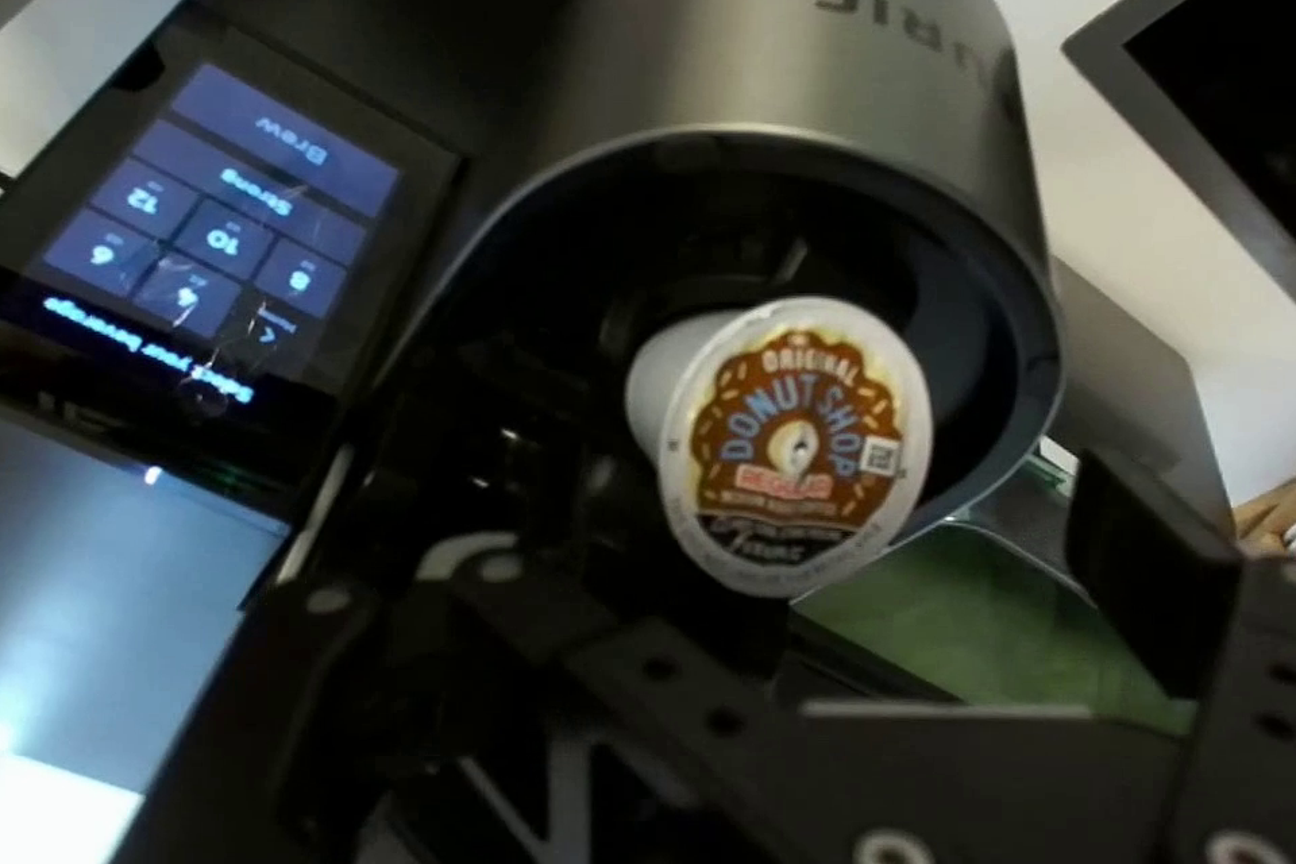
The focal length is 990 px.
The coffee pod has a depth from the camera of sixteen centimetres.
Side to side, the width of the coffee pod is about five centimetres.
